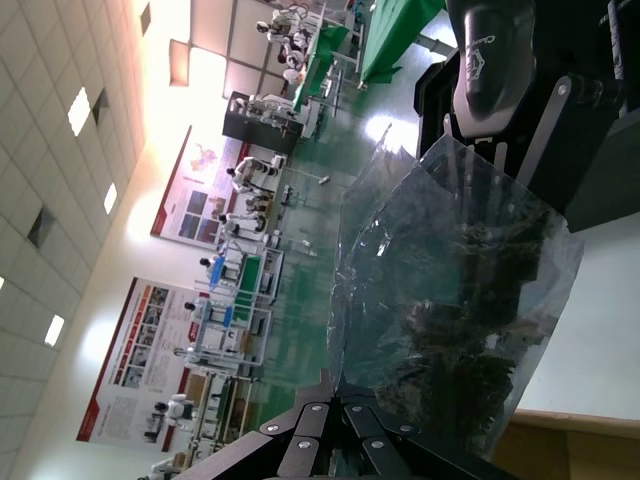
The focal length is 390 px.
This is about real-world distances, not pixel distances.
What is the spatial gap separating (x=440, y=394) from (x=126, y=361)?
7.722 metres

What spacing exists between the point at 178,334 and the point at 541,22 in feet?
24.754

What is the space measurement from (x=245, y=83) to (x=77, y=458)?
7.675 meters

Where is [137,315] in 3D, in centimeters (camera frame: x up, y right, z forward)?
(-140.9, -327.9, 712.0)

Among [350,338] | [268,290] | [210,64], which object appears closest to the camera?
[350,338]

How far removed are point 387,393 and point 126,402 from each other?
776.2 centimetres

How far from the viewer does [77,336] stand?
22.459ft

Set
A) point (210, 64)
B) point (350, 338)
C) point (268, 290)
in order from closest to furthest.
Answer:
point (350, 338) → point (268, 290) → point (210, 64)

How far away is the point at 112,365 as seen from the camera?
6742 mm

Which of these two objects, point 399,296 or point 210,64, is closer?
point 399,296

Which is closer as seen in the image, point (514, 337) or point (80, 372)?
point (514, 337)

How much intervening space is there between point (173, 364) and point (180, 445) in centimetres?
137.6

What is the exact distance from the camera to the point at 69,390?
258.23 inches

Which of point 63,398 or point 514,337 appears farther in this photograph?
point 63,398

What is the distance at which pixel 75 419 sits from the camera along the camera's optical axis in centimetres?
645.2

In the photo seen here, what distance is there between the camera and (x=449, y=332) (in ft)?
0.615

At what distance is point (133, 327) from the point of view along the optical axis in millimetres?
7011

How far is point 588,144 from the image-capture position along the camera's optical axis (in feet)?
0.643

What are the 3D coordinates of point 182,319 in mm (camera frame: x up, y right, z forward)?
(-1483, -2460, 7147)

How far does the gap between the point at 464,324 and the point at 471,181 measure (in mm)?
69

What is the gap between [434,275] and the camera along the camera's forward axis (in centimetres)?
18.8

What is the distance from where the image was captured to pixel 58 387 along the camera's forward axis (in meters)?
6.528

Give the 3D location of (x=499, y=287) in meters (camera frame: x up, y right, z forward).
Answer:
(-0.024, 0.088, 0.188)
